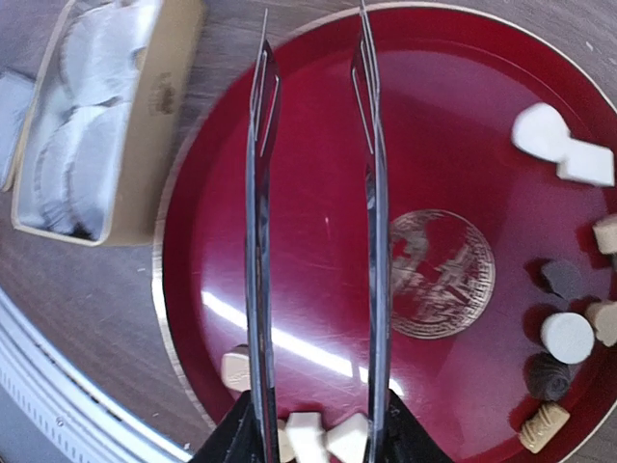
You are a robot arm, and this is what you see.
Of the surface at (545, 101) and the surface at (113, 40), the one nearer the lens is the surface at (545, 101).
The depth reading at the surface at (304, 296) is 7 inches.
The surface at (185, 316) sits 7 inches from the camera.
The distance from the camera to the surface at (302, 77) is 7 inches.
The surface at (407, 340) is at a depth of 7 inches.
